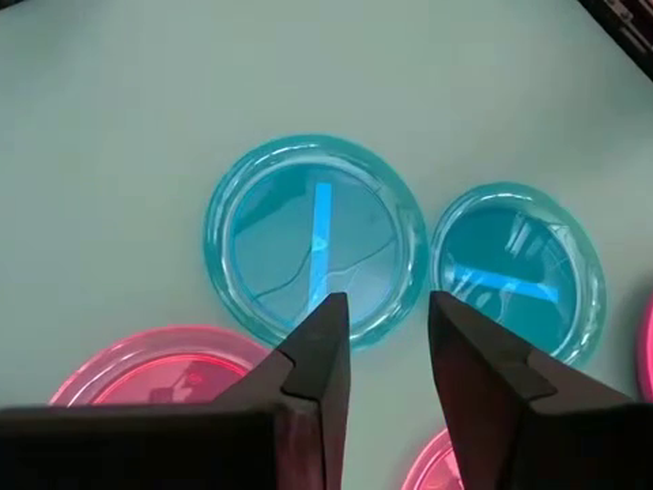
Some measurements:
Measured from the camera, the cyan plate seen at <313, 252> is 31.5 centimeters away.
For the spot at pixel <414, 100> versus the spot at pixel <548, 471>, closer to the camera is the spot at pixel <548, 471>.
The distance from the cyan plate seen at <313, 252> to the spot at pixel <414, 100> is 16.6 centimeters.
The Euclidean distance from the spot at pixel <237, 373> to the spot at pixel <123, 109> measures 19.9 centimeters.
The spot at pixel <572, 108> appears at a camera distance of 41.9 centimeters.
Subtracting the depth of the spot at pixel <237, 373> from that of the spot at pixel <520, 223> gives 8.2 centimeters.
Depth comparison of the spot at pixel <529, 98> and the spot at pixel <123, 109>: the farther is the spot at pixel <529, 98>.
From the spot at pixel <572, 108> to the spot at pixel <548, 471> it is 45.1 centimeters.
